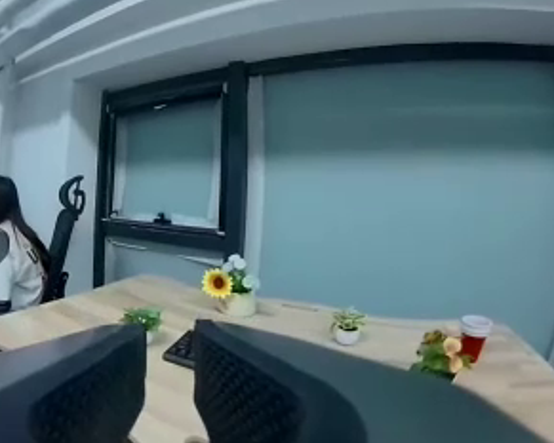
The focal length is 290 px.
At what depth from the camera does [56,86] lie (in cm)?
122.6

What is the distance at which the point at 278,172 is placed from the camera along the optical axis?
53.81 inches

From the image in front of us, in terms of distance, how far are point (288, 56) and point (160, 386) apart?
134.4 cm

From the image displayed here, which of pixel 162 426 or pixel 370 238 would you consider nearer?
pixel 162 426

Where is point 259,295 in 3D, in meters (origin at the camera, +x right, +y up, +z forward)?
(-0.073, -0.361, 1.427)

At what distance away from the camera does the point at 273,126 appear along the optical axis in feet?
4.438

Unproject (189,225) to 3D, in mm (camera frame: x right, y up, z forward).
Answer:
(-454, -27, 1478)

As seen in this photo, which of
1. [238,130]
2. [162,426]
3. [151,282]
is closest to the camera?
[162,426]

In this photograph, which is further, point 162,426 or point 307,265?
point 307,265

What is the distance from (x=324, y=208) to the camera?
1.336 m

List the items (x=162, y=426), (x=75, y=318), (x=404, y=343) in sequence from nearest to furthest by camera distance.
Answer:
(x=162, y=426) → (x=75, y=318) → (x=404, y=343)

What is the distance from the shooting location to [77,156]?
1298mm

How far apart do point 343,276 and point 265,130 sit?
2.483ft

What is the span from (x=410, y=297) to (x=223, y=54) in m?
1.341

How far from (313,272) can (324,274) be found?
0.051m

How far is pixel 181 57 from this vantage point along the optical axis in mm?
1148

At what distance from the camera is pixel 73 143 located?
1.262 metres

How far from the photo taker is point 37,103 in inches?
50.03

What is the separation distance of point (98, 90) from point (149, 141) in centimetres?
49.0

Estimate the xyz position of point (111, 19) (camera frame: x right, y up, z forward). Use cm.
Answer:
(-73.0, 98.0, 100.7)

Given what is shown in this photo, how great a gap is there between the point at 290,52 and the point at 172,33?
0.545 metres

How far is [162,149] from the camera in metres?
1.475

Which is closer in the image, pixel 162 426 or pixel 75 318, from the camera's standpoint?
pixel 162 426
